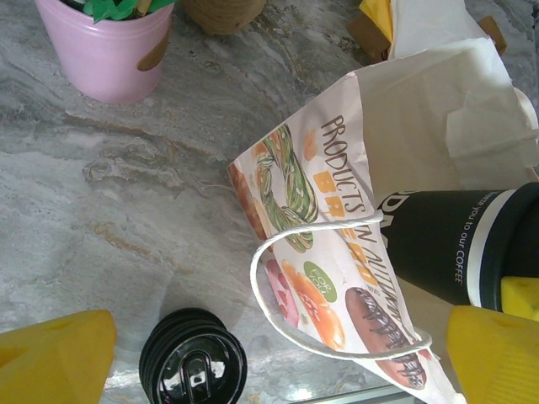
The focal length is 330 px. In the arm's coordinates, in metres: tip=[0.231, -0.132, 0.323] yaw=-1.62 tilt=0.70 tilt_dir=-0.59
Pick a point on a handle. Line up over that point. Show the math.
Handle: at (339, 223)
Going straight down, the gripper lands at: (169, 268)
Error right in the picture ~ 0.052 m
Error up in the picture ~ 0.035 m
Picture right, in the arm's axes = (cos(yaw), sin(yaw)) = (cos(-1.62), sin(-1.62)) = (-0.049, -0.999)
Picture up, in the arm's axes = (-sin(yaw), cos(yaw)) = (0.999, -0.049)
Move = error right * picture right + error up * picture up = 0.052 * (-0.049, -0.999) + 0.035 * (0.999, -0.049) = (0.032, -0.054) m
Target = tip + move = (0.231, -0.132) + (0.032, -0.054) = (0.263, -0.186) m
Distance to move = sqrt(0.032**2 + (-0.054)**2) = 0.063 m
Lined up already (within 0.02 m)? 0.063 >= 0.02, so no
